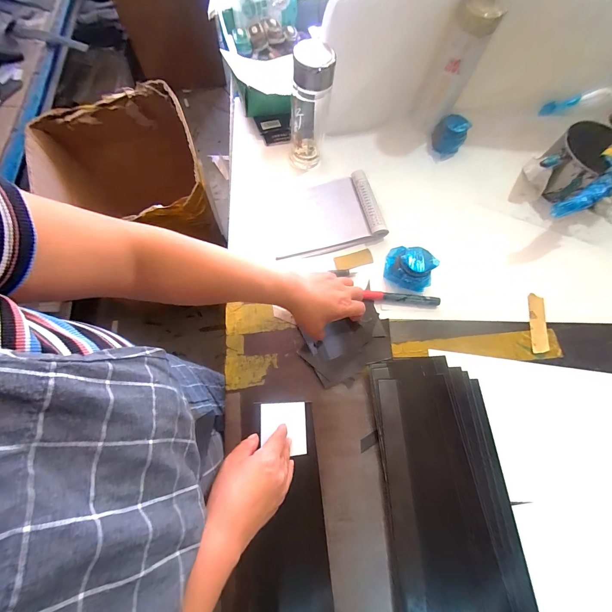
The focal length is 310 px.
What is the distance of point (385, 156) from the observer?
0.65 meters

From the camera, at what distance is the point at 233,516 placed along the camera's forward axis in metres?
0.32

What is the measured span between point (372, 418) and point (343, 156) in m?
0.51

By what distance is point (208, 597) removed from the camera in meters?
0.28

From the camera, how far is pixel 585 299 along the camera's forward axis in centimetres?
55.1

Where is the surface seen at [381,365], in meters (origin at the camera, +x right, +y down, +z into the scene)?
(0.120, 0.095, 0.491)

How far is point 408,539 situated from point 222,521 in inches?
10.72

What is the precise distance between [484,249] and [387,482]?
0.45m

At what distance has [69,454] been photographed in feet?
0.57

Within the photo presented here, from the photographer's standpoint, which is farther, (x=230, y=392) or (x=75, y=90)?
(x=75, y=90)

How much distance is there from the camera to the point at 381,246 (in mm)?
574

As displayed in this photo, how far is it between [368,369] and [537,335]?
305 millimetres

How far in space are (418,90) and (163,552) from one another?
0.79 metres

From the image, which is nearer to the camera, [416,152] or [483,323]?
[483,323]

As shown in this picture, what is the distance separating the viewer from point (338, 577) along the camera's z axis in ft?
1.34

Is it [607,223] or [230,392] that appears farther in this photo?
[607,223]

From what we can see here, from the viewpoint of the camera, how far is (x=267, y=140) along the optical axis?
657mm

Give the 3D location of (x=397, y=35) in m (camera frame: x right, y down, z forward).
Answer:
(0.160, -0.474, 0.537)

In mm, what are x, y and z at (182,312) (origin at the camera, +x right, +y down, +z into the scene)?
(-517, 26, 1284)

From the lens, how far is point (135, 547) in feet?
0.60

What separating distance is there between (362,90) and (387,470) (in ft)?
2.27

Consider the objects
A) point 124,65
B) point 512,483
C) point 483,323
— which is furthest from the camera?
point 124,65

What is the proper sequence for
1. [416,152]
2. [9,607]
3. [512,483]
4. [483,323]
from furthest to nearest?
1. [416,152]
2. [483,323]
3. [512,483]
4. [9,607]
